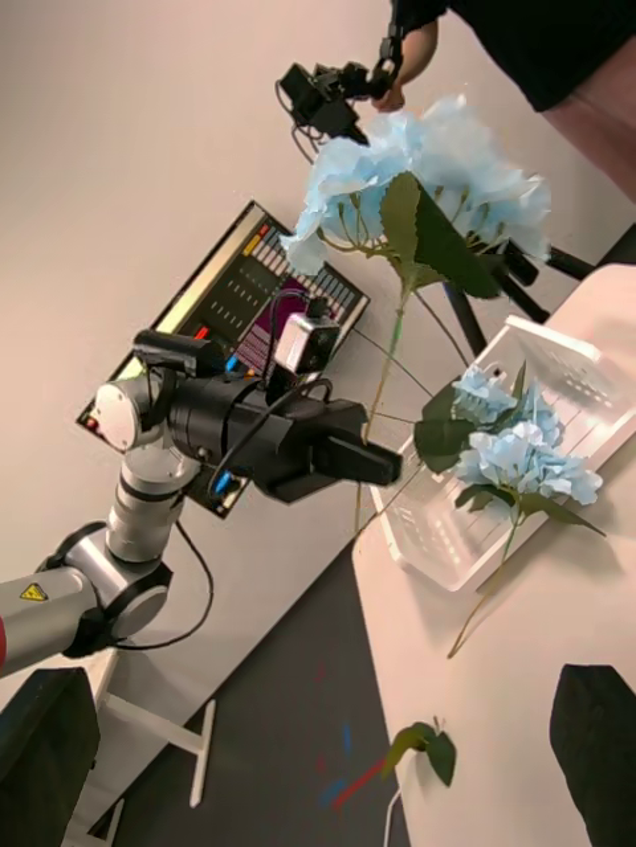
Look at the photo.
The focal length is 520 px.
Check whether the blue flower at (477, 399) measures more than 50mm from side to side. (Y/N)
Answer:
Y
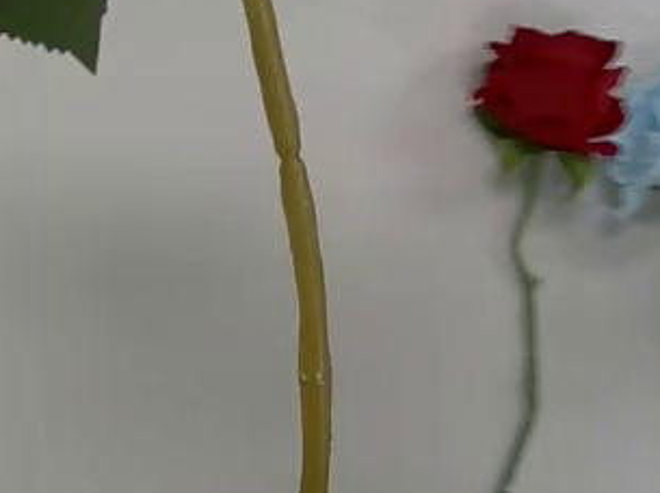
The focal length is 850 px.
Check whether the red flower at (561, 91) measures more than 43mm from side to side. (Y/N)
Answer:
Y
